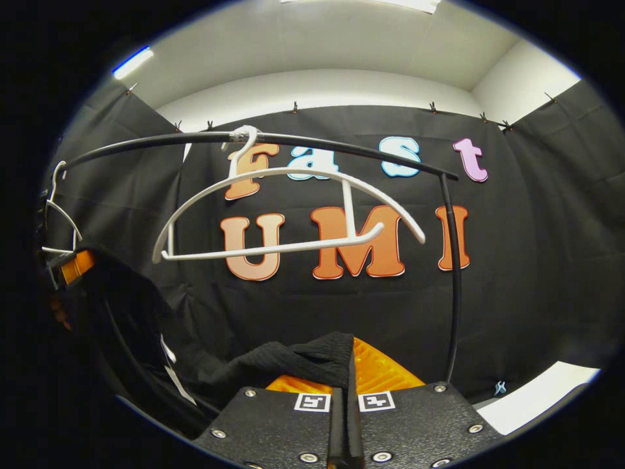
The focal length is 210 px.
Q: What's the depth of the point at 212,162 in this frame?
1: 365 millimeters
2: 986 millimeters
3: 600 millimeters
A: 2
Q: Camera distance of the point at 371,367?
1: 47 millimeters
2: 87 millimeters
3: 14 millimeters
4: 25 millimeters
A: 2
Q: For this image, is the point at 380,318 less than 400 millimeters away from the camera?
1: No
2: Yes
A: 1
